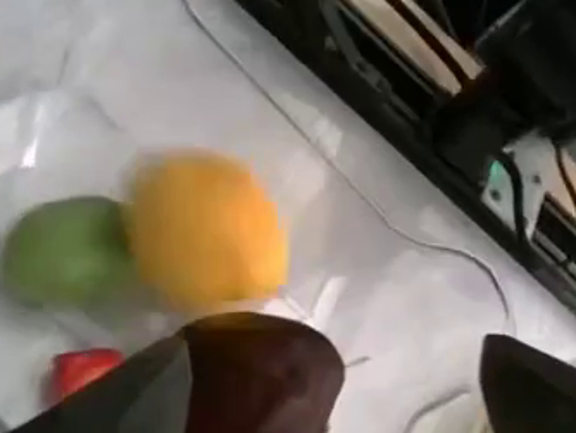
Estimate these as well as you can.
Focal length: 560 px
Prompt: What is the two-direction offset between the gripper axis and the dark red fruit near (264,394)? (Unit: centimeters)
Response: left: 1.6 / down: 6.2

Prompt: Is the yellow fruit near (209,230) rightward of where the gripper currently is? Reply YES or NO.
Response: NO.

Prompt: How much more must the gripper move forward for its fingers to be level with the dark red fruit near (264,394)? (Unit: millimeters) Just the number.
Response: 83

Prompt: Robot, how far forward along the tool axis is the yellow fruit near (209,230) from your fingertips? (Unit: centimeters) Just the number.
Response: 14.6

